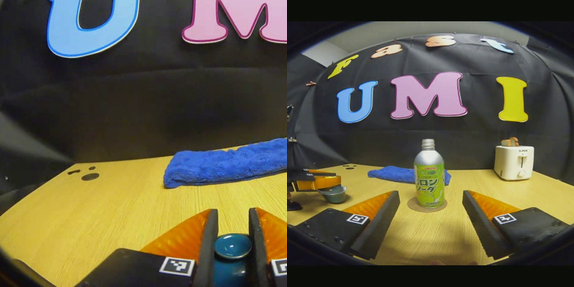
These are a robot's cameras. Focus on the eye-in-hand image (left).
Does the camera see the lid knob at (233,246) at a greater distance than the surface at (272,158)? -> Nope.
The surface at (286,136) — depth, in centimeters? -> 50
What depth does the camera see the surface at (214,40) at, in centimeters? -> 40
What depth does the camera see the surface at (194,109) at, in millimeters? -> 506
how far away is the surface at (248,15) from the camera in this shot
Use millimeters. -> 346
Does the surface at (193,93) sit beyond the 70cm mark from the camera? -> Nope.
